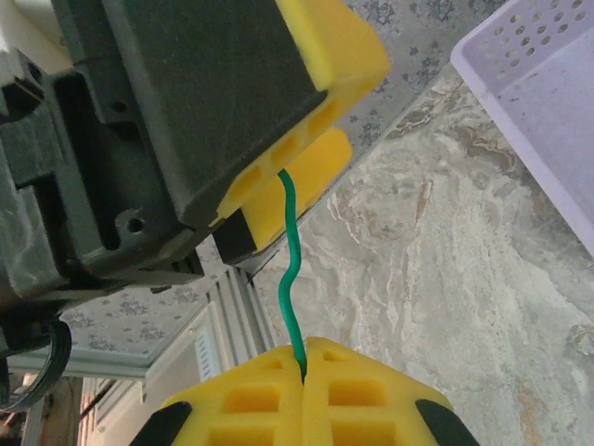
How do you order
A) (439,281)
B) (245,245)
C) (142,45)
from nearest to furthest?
(142,45)
(245,245)
(439,281)

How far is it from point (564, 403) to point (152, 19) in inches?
13.22

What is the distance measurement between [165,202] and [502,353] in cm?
31.8

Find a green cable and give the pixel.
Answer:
[294, 251]

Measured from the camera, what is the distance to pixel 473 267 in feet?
1.105

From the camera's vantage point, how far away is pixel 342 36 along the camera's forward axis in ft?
0.245

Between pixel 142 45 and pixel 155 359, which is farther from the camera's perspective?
pixel 155 359

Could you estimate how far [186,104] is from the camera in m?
0.066

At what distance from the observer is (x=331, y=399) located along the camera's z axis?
0.071m

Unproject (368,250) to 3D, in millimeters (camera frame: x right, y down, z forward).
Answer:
(83, 32, 430)

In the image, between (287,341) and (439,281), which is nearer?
(439,281)

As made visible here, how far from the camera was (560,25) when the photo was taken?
330 mm

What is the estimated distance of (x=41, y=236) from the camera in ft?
0.236

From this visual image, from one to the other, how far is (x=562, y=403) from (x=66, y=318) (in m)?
0.646

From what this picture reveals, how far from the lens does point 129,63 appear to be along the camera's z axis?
0.229 feet

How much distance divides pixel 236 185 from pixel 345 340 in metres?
0.370

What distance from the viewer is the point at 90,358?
2.083 ft

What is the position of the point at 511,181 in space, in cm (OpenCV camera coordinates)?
(20.2, -3.9, 34.0)
